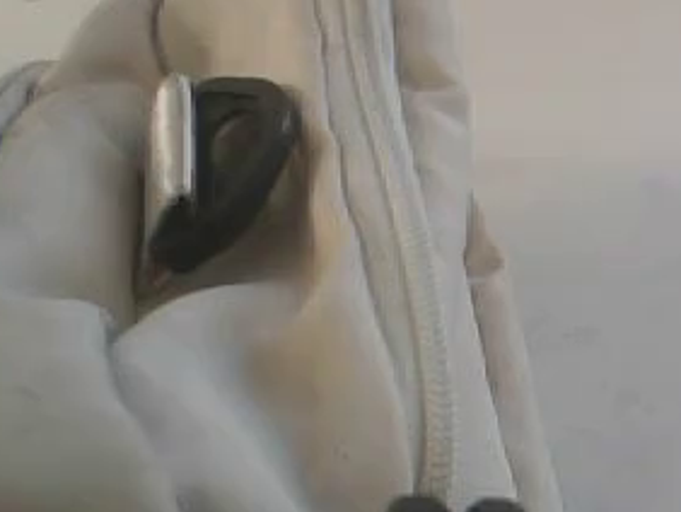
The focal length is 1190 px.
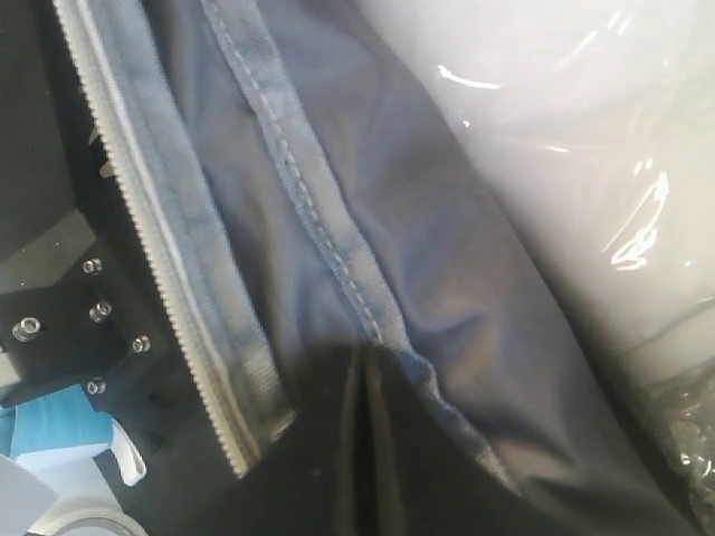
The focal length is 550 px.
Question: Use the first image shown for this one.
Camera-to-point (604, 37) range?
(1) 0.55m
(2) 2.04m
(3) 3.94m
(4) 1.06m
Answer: 1

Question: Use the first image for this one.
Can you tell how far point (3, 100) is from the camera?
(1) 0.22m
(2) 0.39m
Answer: 1

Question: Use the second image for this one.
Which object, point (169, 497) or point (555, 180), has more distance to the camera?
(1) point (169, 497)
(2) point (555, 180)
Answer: 1

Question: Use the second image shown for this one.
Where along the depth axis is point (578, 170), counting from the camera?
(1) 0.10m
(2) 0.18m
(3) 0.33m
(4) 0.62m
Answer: 2

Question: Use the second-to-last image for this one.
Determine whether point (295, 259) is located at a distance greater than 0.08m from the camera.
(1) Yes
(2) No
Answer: 1

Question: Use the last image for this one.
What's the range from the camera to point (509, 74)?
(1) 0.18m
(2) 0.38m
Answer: 1

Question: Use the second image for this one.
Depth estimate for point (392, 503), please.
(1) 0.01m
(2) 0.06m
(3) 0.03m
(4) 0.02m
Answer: 2

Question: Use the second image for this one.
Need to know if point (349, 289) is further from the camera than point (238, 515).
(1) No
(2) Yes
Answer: 2

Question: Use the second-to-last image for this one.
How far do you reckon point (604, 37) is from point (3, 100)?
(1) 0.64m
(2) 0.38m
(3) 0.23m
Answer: 2

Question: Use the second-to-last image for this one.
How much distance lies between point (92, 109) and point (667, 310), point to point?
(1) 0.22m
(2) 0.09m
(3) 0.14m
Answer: 1

